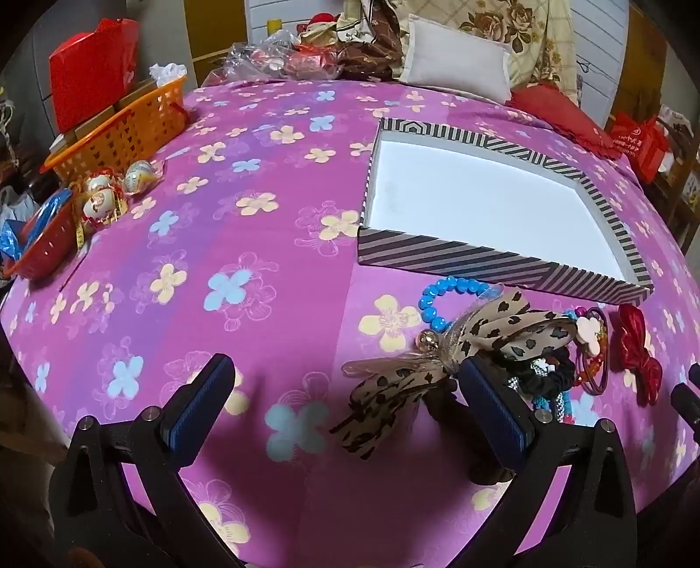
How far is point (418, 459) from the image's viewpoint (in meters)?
0.124

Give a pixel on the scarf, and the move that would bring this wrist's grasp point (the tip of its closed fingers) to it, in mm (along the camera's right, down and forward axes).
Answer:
(420, 376), offset (40, 13, 4)

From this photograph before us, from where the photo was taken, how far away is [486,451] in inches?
4.61

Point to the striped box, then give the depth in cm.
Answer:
[490, 206], 24.8 cm

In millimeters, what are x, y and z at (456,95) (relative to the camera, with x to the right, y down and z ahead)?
(273, -475, 508)

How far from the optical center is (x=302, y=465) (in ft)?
0.403

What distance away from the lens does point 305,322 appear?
175 mm

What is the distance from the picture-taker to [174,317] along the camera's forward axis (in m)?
0.175

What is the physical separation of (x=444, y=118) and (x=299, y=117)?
25.9cm

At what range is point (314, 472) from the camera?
0.121 meters

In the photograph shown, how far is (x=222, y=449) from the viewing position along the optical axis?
0.408 ft

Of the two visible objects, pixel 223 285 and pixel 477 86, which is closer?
pixel 223 285

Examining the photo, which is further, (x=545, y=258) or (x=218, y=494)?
(x=545, y=258)

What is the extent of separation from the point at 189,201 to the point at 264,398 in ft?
0.782

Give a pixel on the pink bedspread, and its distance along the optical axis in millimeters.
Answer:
[263,245], 216 millimeters

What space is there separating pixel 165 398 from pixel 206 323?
63 millimetres

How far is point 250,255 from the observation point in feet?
0.688

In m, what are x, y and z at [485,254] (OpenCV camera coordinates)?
(0.095, -0.022, 0.166)

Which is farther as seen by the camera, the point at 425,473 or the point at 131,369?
the point at 131,369

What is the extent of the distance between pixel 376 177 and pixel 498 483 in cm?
28.9
